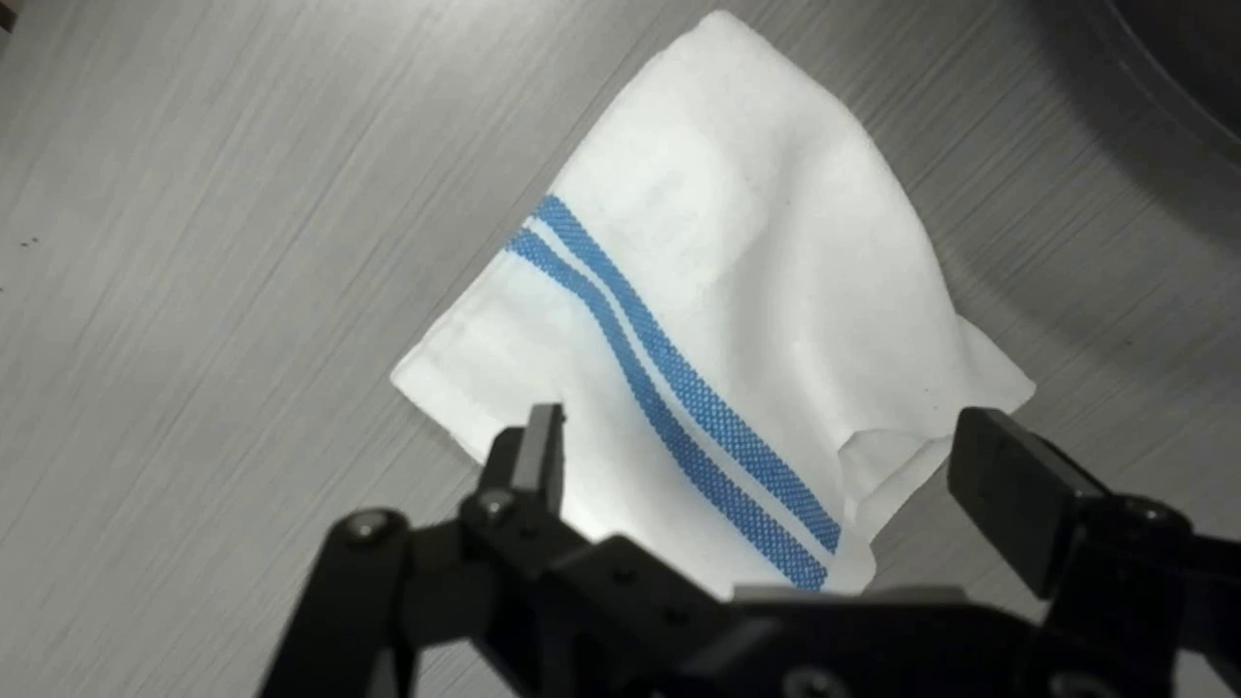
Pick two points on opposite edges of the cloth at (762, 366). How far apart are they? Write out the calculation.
True size ≈ 15.5 cm
Edge pixels: (550, 193), (913, 489)
Apparent size = √((913 - 550)² + (489 - 193)²) = 468 px
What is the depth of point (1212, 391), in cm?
23.0
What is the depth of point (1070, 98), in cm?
20.8
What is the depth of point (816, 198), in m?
0.19
